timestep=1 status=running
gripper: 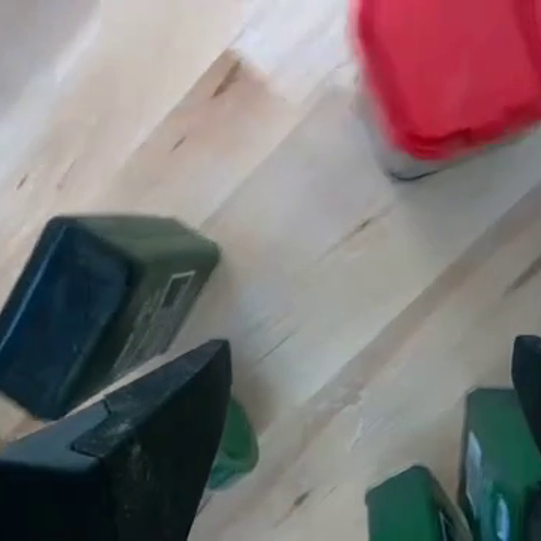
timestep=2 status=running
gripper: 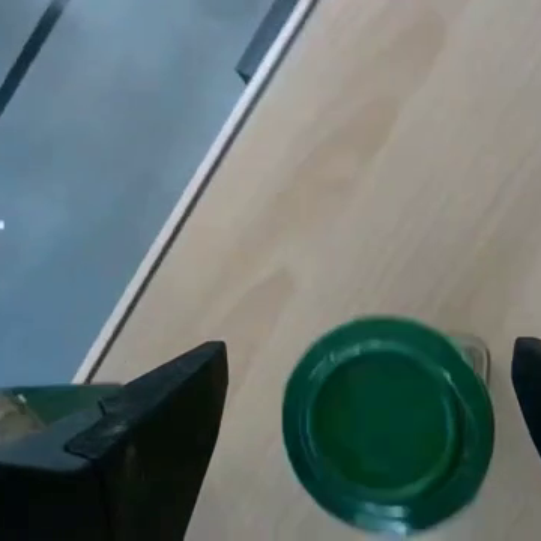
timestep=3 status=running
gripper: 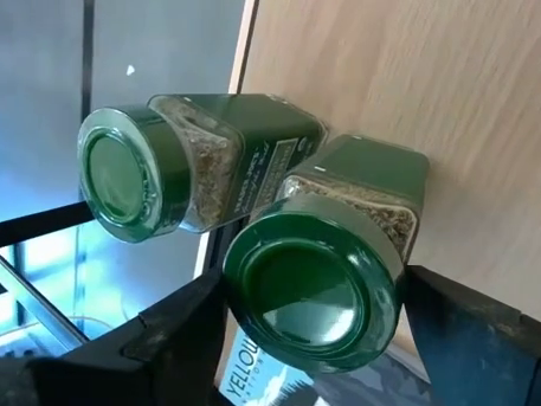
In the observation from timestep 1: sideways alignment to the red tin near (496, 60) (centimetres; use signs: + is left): -3.2
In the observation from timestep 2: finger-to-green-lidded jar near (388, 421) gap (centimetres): 1.6
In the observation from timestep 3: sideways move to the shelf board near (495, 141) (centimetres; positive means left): -7.4
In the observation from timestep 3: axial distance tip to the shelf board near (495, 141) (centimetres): 5.8
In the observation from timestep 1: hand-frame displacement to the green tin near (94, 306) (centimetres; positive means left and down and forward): (+7.3, -0.1, +2.6)
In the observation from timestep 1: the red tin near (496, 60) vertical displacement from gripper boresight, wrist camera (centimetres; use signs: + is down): -6.4
